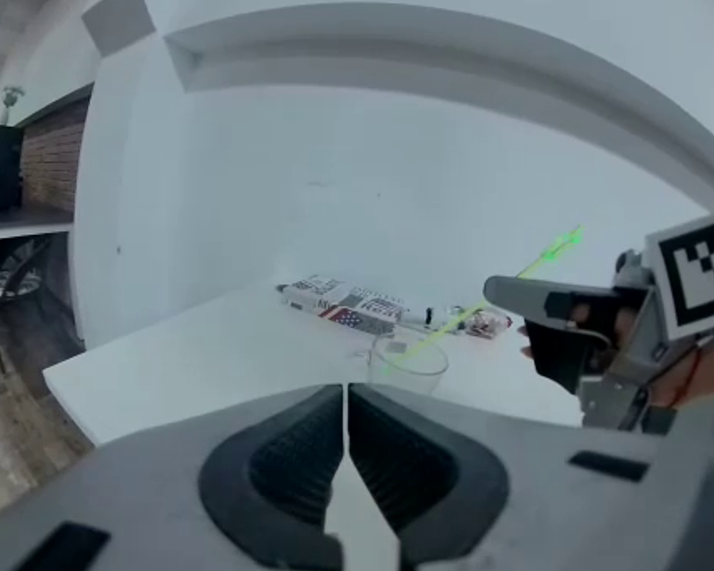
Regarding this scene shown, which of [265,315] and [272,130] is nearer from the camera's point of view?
[265,315]

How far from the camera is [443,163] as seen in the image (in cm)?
57.8

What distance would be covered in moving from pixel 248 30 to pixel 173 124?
0.41 meters

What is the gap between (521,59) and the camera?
432 millimetres

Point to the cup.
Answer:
(406, 358)

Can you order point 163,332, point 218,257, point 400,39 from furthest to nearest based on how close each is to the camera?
point 218,257, point 400,39, point 163,332

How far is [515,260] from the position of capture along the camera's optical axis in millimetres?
606

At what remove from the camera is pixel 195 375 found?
0.28 m

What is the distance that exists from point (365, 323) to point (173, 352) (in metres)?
0.34

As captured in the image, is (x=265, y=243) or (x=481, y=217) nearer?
(x=481, y=217)

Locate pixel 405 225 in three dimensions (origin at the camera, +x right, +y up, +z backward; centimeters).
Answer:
(12.6, 15.4, -63.3)

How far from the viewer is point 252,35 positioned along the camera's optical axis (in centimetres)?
50.2

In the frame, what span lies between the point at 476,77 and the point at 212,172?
2.753ft

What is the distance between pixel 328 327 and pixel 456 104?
0.63 m

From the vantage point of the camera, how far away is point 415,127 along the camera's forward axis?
56.4cm

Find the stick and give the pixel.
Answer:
(546,253)

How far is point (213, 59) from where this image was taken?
0.59 m

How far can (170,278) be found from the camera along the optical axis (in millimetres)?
819

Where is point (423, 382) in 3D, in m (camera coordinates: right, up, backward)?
(0.065, -0.094, -0.238)
